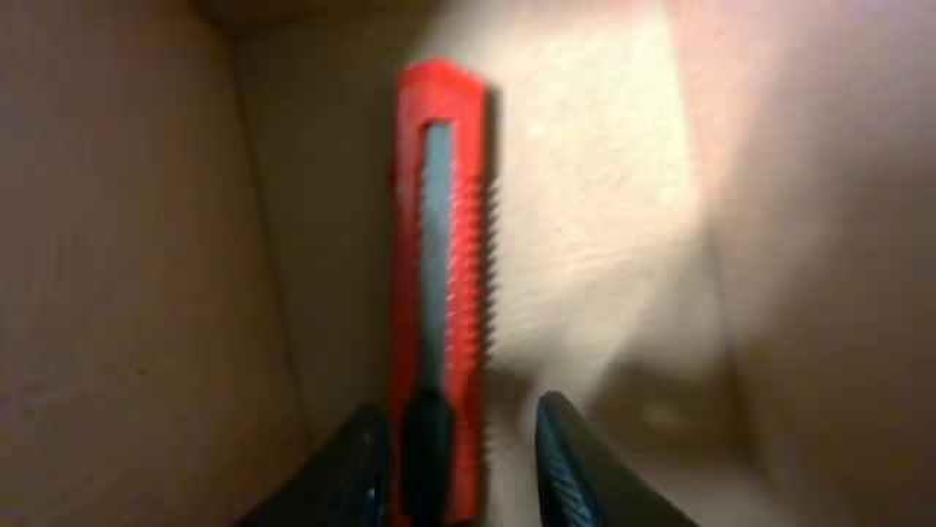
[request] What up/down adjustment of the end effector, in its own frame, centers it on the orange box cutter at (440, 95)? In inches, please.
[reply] The gripper should go 2.3 inches up.
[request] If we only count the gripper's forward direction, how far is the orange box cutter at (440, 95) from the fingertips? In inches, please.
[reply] Around 2.6 inches to go.
